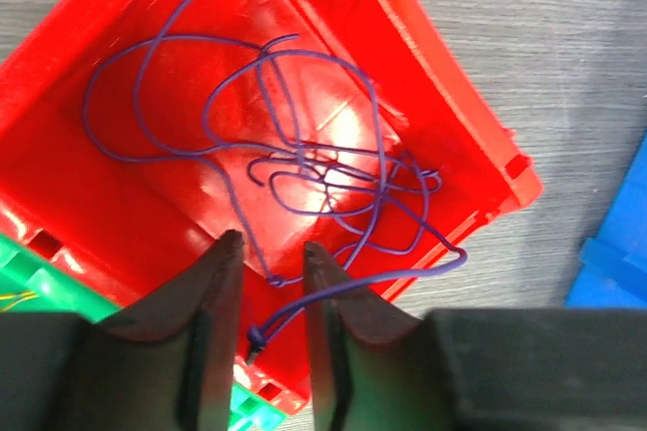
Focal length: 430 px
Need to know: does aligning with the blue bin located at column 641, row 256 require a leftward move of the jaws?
no
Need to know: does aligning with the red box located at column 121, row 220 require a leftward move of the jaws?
yes
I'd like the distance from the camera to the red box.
147 mm
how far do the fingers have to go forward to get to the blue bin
42 mm
